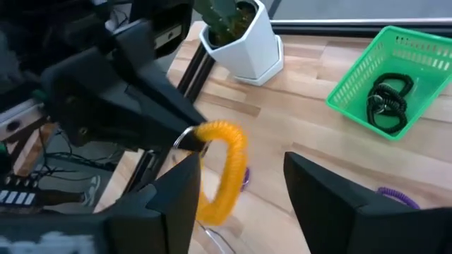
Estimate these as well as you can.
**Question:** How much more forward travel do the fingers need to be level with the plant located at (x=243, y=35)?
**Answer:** 33.3 cm

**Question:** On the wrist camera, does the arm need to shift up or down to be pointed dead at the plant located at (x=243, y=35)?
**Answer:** Up

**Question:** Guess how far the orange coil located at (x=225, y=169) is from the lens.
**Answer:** 10.3 cm

